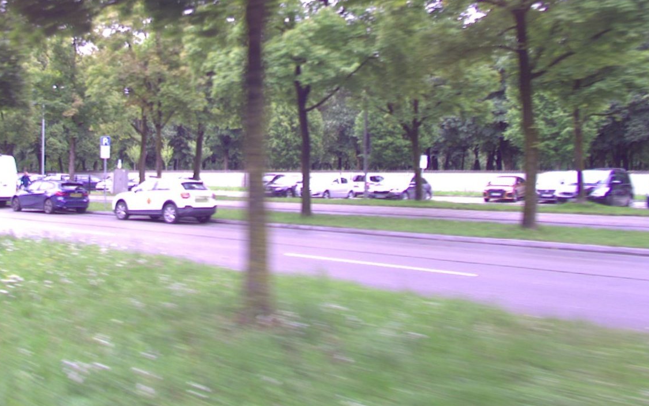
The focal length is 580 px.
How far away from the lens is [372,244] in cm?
1394

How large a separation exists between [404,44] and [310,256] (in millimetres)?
9393

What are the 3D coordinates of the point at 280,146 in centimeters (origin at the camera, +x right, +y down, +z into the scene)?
(-422, -513, 5446)

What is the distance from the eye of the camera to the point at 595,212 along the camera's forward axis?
20806 mm

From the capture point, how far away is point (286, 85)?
16240 millimetres

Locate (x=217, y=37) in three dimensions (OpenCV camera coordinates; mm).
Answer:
(-1100, -1665, 5784)

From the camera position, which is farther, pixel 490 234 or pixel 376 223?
pixel 376 223

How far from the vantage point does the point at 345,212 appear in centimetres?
2279

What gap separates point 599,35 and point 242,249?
10.4 meters

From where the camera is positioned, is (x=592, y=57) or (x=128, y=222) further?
(x=128, y=222)

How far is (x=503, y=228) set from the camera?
1673 centimetres

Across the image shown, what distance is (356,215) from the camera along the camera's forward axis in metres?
21.1

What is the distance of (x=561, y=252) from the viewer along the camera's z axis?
13485mm

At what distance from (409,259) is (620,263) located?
380cm

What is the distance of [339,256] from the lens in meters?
11.1

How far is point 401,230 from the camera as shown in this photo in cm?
1703

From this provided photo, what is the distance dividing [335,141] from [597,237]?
204 feet

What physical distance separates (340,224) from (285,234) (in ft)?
8.37

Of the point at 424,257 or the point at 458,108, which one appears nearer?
the point at 424,257

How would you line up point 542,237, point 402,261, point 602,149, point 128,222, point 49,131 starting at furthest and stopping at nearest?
point 49,131 > point 602,149 > point 128,222 > point 542,237 > point 402,261

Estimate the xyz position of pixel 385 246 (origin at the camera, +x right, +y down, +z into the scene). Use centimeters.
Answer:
(133, 95, 1358)

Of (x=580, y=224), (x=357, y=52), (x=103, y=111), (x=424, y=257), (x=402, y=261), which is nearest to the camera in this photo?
(x=402, y=261)

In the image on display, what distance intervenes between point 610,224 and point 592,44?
17.4 ft
